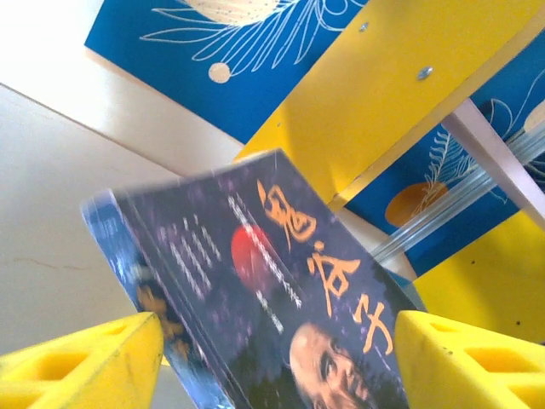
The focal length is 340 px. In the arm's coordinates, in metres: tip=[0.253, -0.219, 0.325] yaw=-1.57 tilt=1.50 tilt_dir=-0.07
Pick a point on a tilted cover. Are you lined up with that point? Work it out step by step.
Tilted cover: at (281, 290)
Going straight down, the gripper lands: below the picture
Error right in the picture: about 0.033 m
Error up in the picture: about 0.059 m
Picture right, in the arm's axes = (cos(yaw), sin(yaw)) = (cos(-1.57), sin(-1.57)) = (0.001, -1.000)
Picture up, in the arm's axes = (-sin(yaw), cos(yaw)) = (1.000, 0.001)
Move = error right * picture right + error up * picture up = 0.033 * (0.001, -1.000) + 0.059 * (1.000, 0.001) = (0.059, -0.033) m
Target = tip + move = (0.253, -0.219) + (0.059, -0.033) = (0.312, -0.252) m
Distance to move = sqrt(0.059^2 + (-0.033)^2) = 0.068 m
Lined up (within 0.02 m)? 0.068 >= 0.02, so no
